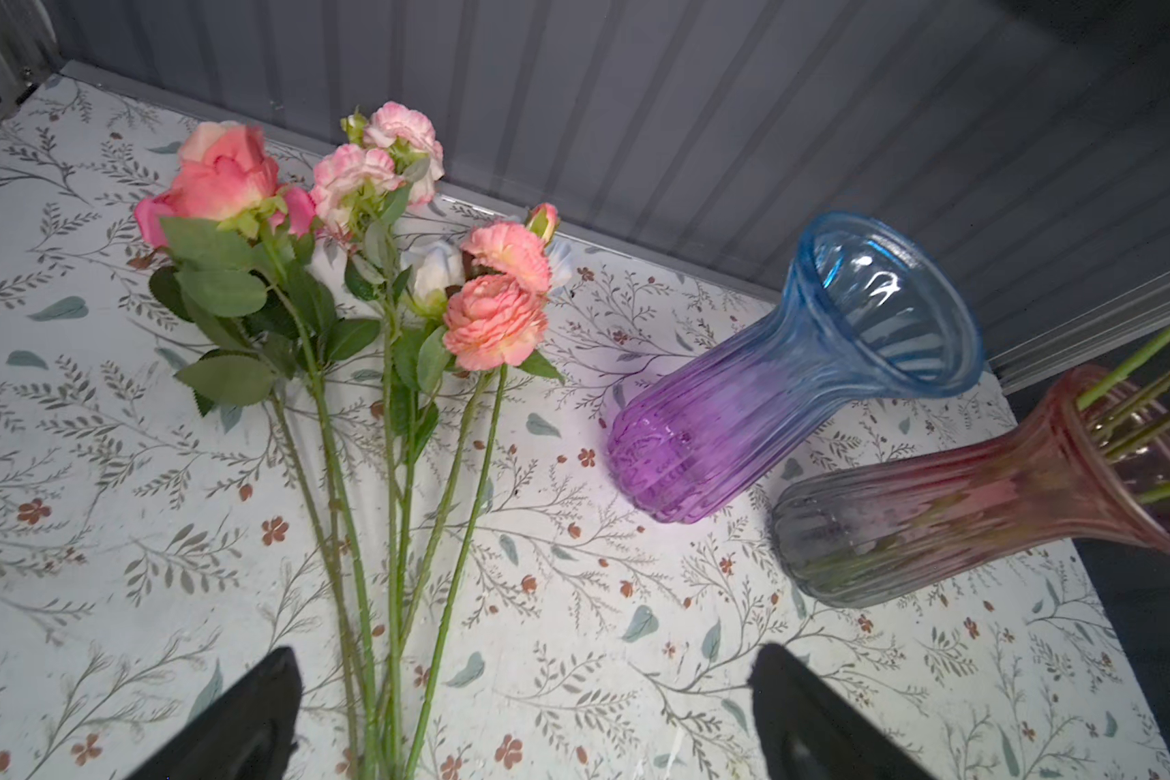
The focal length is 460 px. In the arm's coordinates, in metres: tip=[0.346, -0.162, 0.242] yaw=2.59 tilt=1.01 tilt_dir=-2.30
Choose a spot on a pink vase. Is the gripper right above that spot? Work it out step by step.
Pink vase: at (886, 526)
Where the gripper would land: (417, 685)
Gap right in the picture ~ 0.298 m
Gap up in the picture ~ 0.087 m
Picture right, in the arm's axes = (cos(yaw), sin(yaw)) = (cos(2.59), sin(2.59)) = (-0.852, 0.524)
Picture up, in the arm's axes = (-sin(yaw), cos(yaw)) = (-0.524, -0.852)
Move = gap right * picture right + gap up * picture up = 0.298 * (-0.852, 0.524) + 0.087 * (-0.524, -0.852) = (-0.299, 0.082) m
Target = tip + move = (0.346, -0.162) + (-0.299, 0.082) = (0.047, -0.080) m
Length of the move = sqrt((-0.299)**2 + 0.082**2) = 0.310 m
Lined up (within 0.02 m)? 0.310 >= 0.02, so no
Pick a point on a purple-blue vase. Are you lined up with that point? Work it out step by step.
Purple-blue vase: at (745, 393)
Where the gripper would land: (417, 685)
Gap right in the picture ~ 0.157 m
Gap up in the picture ~ 0.136 m
Picture right, in the arm's axes = (cos(yaw), sin(yaw)) = (cos(2.59), sin(2.59)) = (-0.852, 0.524)
Picture up, in the arm's axes = (-sin(yaw), cos(yaw)) = (-0.524, -0.852)
Move = gap right * picture right + gap up * picture up = 0.157 * (-0.852, 0.524) + 0.136 * (-0.524, -0.852) = (-0.205, -0.034) m
Target = tip + move = (0.346, -0.162) + (-0.205, -0.034) = (0.141, -0.196) m
Length of the move = sqrt((-0.205)**2 + (-0.034)**2) = 0.208 m
Lined up (within 0.02 m)? 0.208 >= 0.02, so no
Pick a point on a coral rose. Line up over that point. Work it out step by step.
Coral rose: at (495, 319)
Where the gripper would land: (417, 685)
Gap right in the picture ~ 0.022 m
Gap up in the picture ~ 0.205 m
Picture right, in the arm's axes = (cos(yaw), sin(yaw)) = (cos(2.59), sin(2.59)) = (-0.852, 0.524)
Picture up, in the arm's axes = (-sin(yaw), cos(yaw)) = (-0.524, -0.852)
Move = gap right * picture right + gap up * picture up = 0.022 * (-0.852, 0.524) + 0.205 * (-0.524, -0.852) = (-0.126, -0.163) m
Target = tip + move = (0.346, -0.162) + (-0.126, -0.163) = (0.220, -0.325) m
Length of the move = sqrt((-0.126)**2 + (-0.163)**2) = 0.206 m
Lined up before the move (within 0.02 m)? 0.206 >= 0.02, so no
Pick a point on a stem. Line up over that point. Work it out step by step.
Stem: at (445, 626)
Where the gripper would land: (417, 685)
Gap right in the picture ~ 0.012 m
Gap up in the picture ~ 0.030 m
Picture right, in the arm's axes = (cos(yaw), sin(yaw)) = (cos(2.59), sin(2.59)) = (-0.852, 0.524)
Picture up, in the arm's axes = (-sin(yaw), cos(yaw)) = (-0.524, -0.852)
Move = gap right * picture right + gap up * picture up = 0.012 * (-0.852, 0.524) + 0.030 * (-0.524, -0.852) = (-0.026, -0.019) m
Target = tip + move = (0.346, -0.162) + (-0.026, -0.019) = (0.320, -0.181) m
Length of the move = sqrt((-0.026)**2 + (-0.019)**2) = 0.032 m
Lined up before the move (within 0.02 m)? 0.032 >= 0.02, so no
